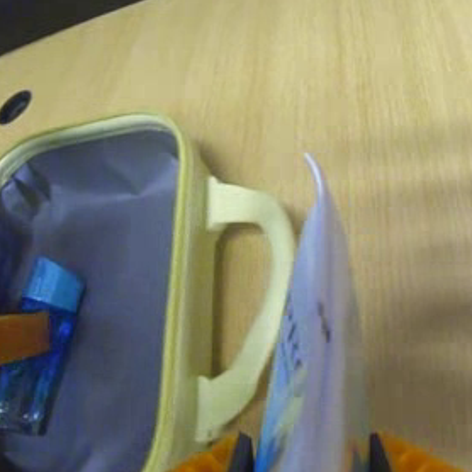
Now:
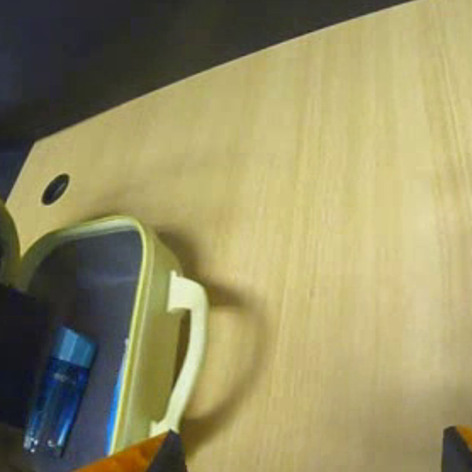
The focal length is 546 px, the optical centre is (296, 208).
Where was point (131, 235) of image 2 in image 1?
[153, 135]
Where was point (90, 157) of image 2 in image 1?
[59, 73]
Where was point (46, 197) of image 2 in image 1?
[2, 117]
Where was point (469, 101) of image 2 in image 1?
out of view
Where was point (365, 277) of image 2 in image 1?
[451, 190]
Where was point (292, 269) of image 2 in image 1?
[354, 183]
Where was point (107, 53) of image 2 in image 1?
out of view
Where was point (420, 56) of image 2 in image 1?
out of view
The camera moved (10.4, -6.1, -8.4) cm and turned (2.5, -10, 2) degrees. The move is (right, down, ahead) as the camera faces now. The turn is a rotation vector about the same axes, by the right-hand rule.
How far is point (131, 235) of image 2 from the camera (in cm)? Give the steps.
Same point in image 1: (153, 135)
Lens distortion: too large to triangulate
Estimated depth ≈ 46.4 cm
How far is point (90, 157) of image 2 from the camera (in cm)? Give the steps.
Same point in image 1: (59, 73)
Lens distortion: too large to triangulate
Estimated depth ≈ 69.6 cm
